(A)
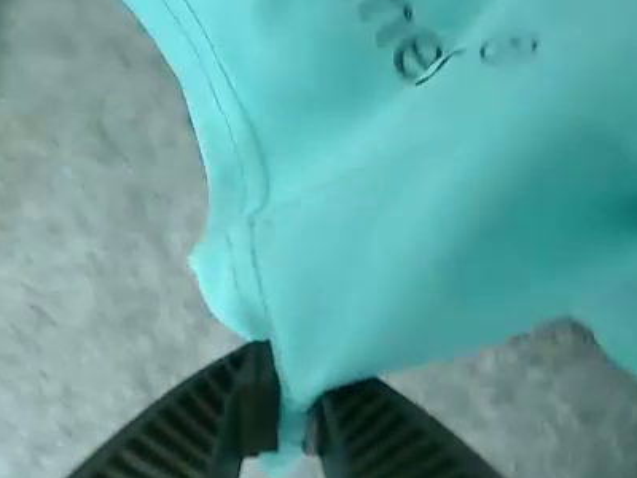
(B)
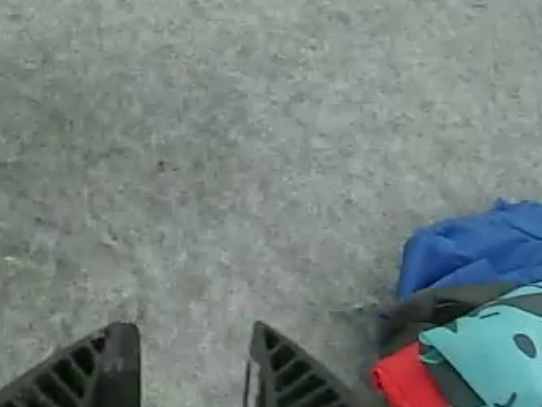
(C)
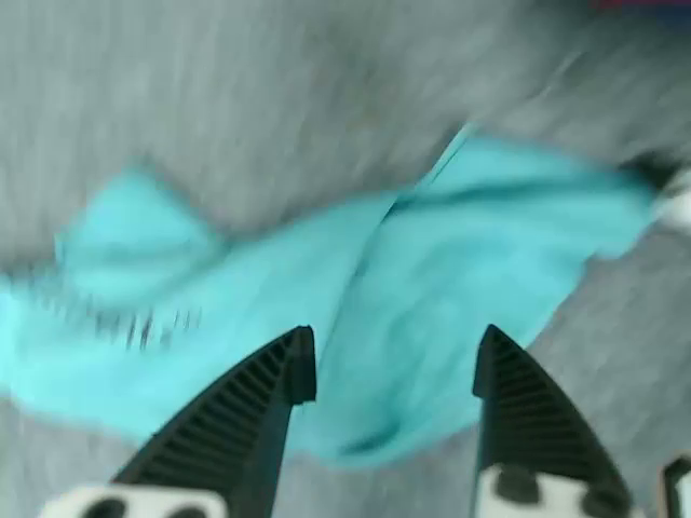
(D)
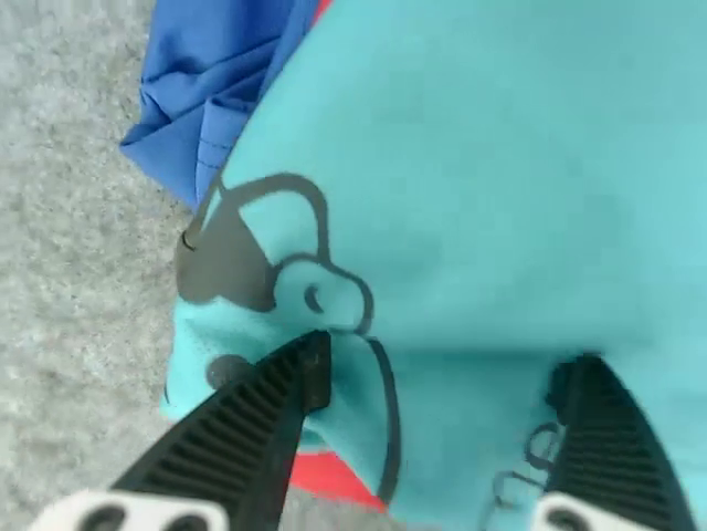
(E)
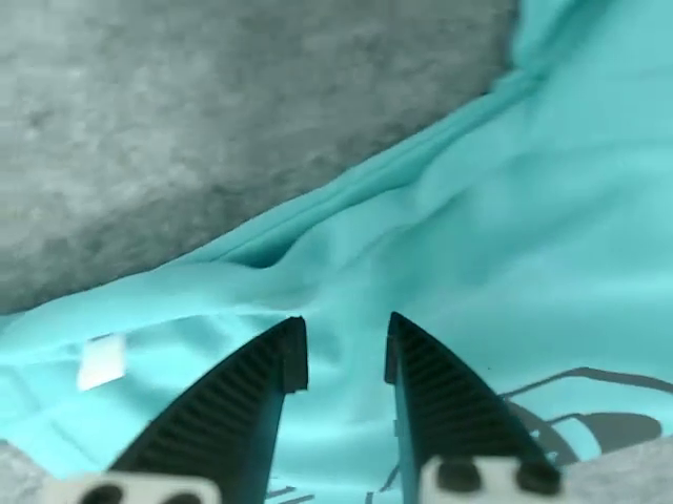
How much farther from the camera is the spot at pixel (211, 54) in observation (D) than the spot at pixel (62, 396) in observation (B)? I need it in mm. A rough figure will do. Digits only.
30

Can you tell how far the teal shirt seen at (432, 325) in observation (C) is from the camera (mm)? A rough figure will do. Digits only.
260

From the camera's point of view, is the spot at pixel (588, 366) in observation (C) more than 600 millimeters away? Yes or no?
no

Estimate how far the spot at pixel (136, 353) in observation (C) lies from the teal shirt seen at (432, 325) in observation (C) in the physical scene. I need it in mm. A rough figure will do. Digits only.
161

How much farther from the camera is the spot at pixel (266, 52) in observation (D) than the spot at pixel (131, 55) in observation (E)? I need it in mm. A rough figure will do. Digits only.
21

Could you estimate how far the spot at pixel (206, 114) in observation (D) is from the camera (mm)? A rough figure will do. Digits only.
132

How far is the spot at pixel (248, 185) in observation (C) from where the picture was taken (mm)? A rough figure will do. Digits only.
262

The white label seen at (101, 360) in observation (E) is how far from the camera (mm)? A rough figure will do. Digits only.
124

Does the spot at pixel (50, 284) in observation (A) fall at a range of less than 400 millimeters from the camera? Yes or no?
yes

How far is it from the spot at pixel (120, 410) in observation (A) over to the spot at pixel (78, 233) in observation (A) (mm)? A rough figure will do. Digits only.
63

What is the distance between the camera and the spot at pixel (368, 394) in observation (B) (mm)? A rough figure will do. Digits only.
351

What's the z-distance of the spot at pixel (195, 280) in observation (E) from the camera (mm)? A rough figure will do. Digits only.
124

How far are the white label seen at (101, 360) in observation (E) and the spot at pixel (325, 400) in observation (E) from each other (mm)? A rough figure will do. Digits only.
66

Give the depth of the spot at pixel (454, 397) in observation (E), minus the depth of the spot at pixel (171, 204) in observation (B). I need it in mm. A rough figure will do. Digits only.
-257

